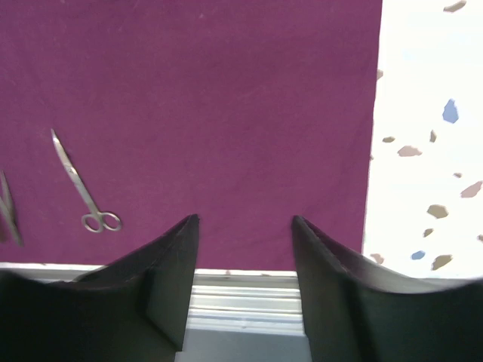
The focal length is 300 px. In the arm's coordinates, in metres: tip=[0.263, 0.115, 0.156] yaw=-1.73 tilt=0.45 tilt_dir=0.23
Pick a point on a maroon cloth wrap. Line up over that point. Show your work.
Maroon cloth wrap: at (226, 90)
Where the gripper would land: (273, 136)
Error right in the picture ≈ -0.043 m
Error up in the picture ≈ 0.040 m
Picture right, in the arm's axes = (cos(yaw), sin(yaw)) = (cos(-1.73), sin(-1.73)) = (-0.159, -0.987)
Picture up, in the arm's axes = (-sin(yaw), cos(yaw)) = (0.987, -0.159)
Move = error right * picture right + error up * picture up = -0.043 * (-0.159, -0.987) + 0.040 * (0.987, -0.159) = (0.046, 0.036) m
Target = tip + move = (0.263, 0.115) + (0.046, 0.036) = (0.309, 0.151) m
Distance to move = sqrt(0.046^2 + 0.036^2) = 0.058 m
Lined up already (within 0.02 m)? 0.058 >= 0.02, so no
